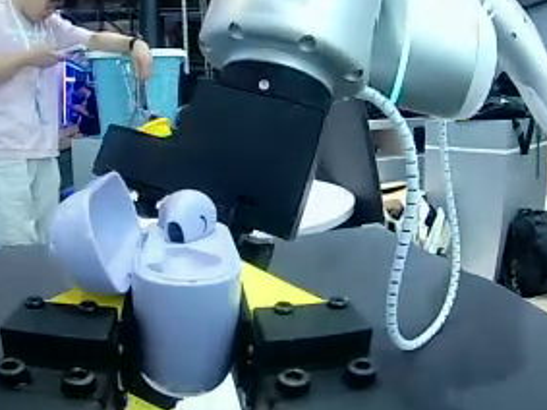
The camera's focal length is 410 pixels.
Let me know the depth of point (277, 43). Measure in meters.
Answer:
0.177 m
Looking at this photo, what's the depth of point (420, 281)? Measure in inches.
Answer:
19.5 in
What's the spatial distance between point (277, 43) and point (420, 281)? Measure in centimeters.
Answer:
40.9 cm
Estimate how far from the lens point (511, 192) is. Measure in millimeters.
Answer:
1781 mm
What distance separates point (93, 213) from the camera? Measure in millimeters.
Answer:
89 mm
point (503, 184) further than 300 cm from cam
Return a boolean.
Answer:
false
